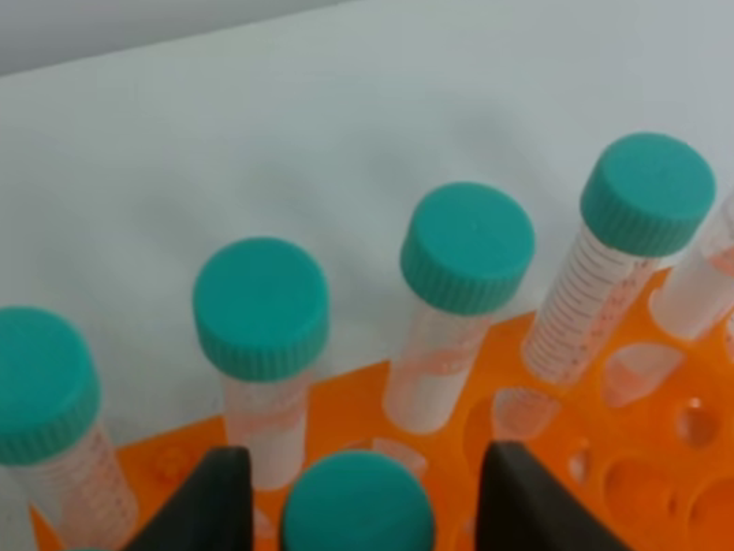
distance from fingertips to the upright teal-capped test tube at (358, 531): 2.3 centimetres
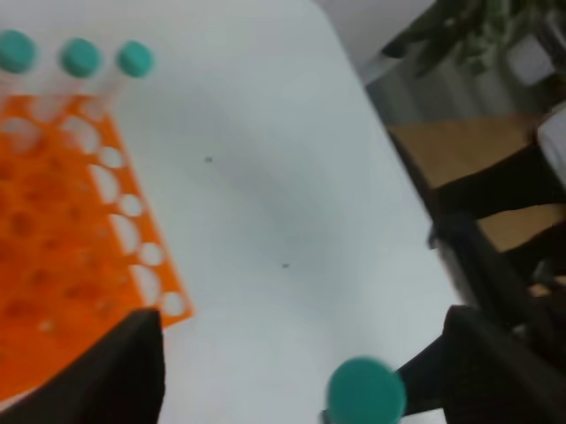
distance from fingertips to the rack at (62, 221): 24.5 centimetres
